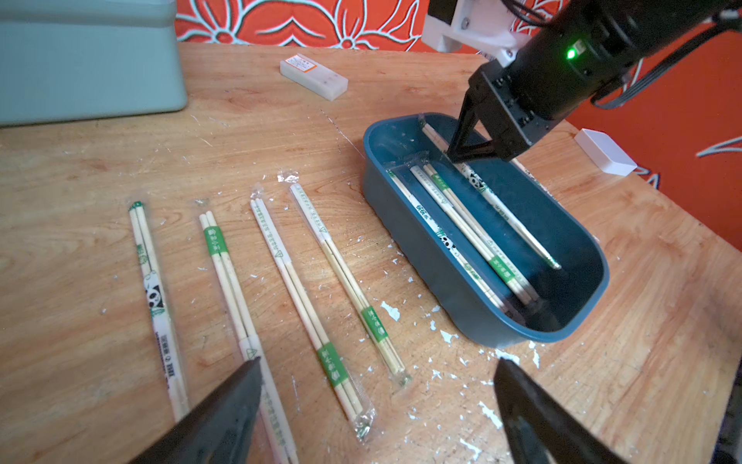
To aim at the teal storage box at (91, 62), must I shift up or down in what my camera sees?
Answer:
Up.
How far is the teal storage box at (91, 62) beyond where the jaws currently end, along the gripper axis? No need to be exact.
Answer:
0.20 m.
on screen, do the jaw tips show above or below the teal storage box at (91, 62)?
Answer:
Below.
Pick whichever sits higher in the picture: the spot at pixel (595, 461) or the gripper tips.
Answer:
The gripper tips.
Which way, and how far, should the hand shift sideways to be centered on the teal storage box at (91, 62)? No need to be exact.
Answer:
Left 0.25 m.
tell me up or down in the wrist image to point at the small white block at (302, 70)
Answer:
Up.
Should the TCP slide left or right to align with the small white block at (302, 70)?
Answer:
Left.
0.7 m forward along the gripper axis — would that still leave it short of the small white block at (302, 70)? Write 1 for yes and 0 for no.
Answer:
0
